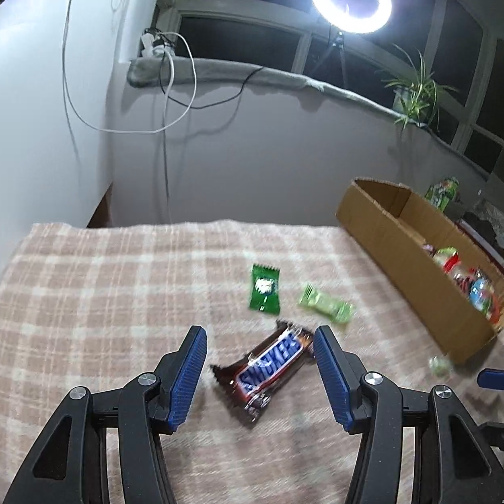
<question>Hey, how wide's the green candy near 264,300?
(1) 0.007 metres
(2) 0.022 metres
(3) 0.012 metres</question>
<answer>2</answer>
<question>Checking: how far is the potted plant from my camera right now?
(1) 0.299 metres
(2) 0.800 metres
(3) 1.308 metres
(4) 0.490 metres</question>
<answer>4</answer>
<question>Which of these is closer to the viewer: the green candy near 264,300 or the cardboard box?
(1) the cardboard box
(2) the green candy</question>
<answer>2</answer>
